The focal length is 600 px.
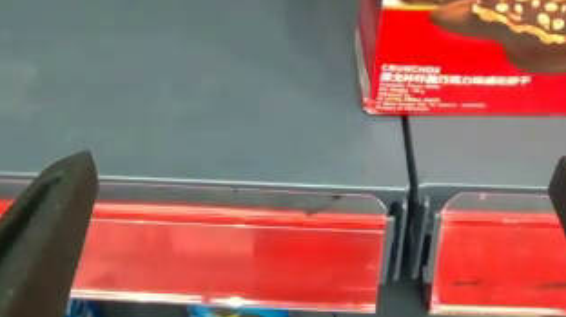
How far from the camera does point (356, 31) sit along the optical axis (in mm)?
260

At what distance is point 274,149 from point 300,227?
0.03 meters

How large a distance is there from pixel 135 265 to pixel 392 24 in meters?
0.12

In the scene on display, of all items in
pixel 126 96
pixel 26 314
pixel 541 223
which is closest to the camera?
pixel 26 314

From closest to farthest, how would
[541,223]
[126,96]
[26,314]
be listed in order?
[26,314], [541,223], [126,96]

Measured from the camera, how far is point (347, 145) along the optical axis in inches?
8.50

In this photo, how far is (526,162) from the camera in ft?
0.68

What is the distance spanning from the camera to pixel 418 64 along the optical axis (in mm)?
206

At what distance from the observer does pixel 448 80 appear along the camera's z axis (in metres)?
0.21

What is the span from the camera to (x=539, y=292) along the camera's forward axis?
0.662 ft

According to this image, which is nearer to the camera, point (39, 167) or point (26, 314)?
point (26, 314)

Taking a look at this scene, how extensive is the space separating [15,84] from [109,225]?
82 millimetres

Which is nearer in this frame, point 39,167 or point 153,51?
point 39,167

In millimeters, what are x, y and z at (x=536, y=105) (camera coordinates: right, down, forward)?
(93, -19, 218)

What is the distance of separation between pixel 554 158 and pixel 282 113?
100mm

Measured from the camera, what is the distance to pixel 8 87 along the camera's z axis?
0.24 m

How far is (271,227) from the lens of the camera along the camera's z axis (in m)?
0.20

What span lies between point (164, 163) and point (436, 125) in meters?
0.10

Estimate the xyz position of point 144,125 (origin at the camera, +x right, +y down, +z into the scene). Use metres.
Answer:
(-0.052, -0.012, 0.225)

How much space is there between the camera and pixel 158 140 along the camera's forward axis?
0.721 ft

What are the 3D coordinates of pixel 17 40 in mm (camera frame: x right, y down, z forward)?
(-116, -51, 262)

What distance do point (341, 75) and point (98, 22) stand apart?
113mm

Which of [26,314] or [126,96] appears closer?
[26,314]
